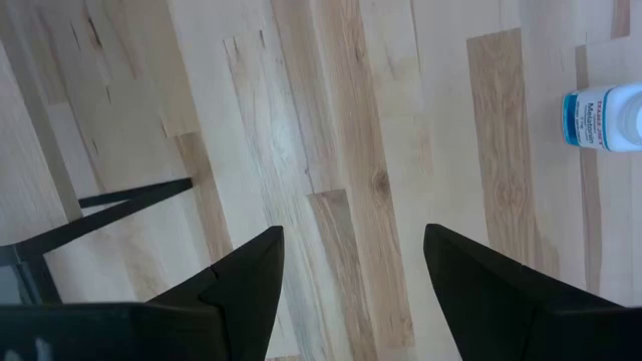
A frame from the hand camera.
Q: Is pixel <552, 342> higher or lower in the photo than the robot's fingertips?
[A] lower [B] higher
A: [A] lower
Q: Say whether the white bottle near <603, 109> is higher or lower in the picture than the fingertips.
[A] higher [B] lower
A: [A] higher
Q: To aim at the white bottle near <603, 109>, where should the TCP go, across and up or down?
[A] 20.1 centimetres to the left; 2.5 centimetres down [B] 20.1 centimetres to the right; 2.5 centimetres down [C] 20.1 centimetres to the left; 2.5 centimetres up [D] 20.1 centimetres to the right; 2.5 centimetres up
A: [D] 20.1 centimetres to the right; 2.5 centimetres up
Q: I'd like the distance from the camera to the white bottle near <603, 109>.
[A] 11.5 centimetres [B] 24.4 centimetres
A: [B] 24.4 centimetres
